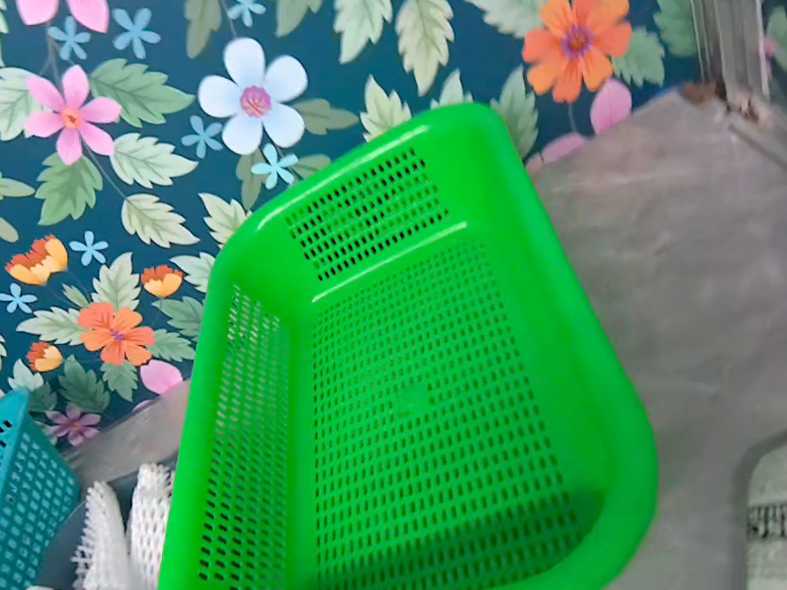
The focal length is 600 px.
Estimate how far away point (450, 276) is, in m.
0.491
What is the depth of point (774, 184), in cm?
38.9
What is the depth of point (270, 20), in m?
0.433
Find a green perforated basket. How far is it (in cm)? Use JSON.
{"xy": [414, 480], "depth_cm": 40.0}
